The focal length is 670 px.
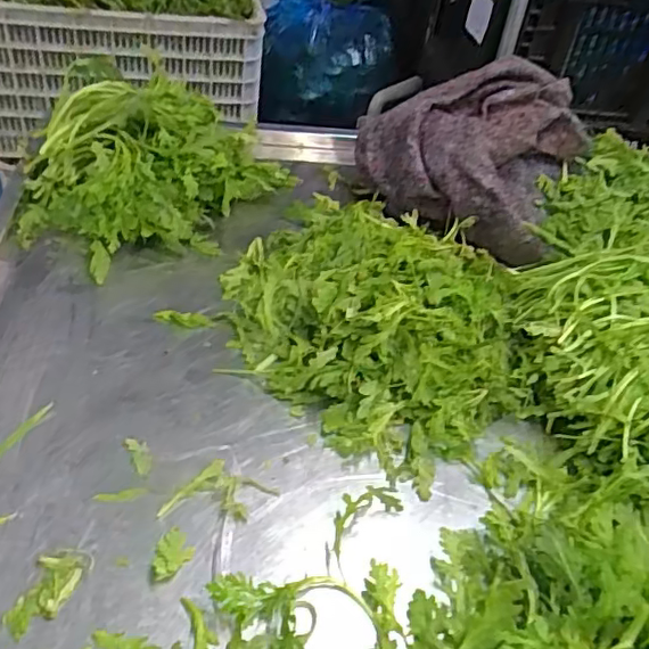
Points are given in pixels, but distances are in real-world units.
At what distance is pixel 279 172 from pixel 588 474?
46.0 cm

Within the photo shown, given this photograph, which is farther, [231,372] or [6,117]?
[6,117]

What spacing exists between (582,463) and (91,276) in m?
0.449

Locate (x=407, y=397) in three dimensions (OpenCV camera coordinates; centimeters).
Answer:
(6.5, 5.8, 52.5)

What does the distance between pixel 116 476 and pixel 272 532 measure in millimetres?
116

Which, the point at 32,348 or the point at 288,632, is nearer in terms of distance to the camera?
the point at 288,632

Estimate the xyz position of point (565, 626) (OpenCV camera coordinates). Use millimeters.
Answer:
(123, 154, 342)

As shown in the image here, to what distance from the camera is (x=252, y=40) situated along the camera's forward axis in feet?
4.533

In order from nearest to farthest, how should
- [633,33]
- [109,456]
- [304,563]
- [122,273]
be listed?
[304,563], [109,456], [122,273], [633,33]

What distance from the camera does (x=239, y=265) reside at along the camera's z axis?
0.652m

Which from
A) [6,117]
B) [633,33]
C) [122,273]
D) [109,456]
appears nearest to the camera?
[109,456]

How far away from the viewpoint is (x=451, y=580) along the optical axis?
1.404 feet

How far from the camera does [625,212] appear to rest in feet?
2.284

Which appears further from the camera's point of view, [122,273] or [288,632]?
[122,273]

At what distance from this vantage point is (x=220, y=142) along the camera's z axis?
0.679 metres

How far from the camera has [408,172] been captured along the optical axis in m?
0.675

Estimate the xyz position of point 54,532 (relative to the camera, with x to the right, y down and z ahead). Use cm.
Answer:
(-17.5, 13.5, 43.4)

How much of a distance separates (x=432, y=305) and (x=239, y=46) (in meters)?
1.053

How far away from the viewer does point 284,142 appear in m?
0.840

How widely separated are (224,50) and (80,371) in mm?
1055

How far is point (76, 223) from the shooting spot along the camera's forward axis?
65.3 centimetres

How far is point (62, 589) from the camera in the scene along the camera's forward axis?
0.402m

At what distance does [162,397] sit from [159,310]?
0.102m
